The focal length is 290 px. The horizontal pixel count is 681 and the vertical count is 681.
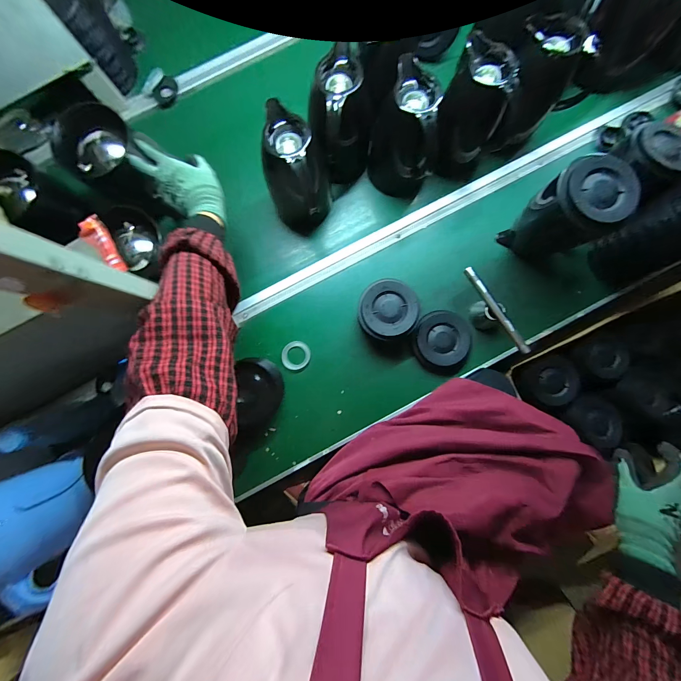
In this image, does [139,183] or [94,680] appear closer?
[94,680]

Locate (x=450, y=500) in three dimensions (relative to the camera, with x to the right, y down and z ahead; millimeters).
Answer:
(173, 253, 465)

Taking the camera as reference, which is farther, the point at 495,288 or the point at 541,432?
the point at 495,288

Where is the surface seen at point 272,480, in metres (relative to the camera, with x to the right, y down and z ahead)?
(-0.140, 0.286, 0.602)

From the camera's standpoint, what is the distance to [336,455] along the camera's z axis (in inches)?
22.71

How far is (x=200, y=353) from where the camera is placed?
29.7 cm

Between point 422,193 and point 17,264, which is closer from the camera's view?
point 17,264

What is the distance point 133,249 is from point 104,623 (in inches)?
20.01

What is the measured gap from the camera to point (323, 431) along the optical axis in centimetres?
62.1

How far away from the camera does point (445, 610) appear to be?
24.9cm

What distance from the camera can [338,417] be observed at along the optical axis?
62.1 centimetres

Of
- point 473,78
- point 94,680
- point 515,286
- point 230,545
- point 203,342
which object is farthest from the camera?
point 515,286

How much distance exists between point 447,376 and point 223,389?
472 mm

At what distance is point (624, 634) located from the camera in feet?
1.08

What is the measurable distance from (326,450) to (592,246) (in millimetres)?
706

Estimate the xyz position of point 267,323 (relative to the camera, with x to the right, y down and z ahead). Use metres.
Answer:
(-0.155, -0.037, 0.631)

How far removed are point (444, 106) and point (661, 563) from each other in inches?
28.49

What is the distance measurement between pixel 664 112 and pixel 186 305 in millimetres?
998

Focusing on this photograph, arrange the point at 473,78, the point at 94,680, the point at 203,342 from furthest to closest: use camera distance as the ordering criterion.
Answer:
the point at 473,78 → the point at 203,342 → the point at 94,680

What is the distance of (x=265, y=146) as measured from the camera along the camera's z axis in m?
0.48

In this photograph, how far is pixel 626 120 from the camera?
2.062ft

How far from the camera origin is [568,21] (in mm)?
459

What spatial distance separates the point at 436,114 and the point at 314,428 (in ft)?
1.96
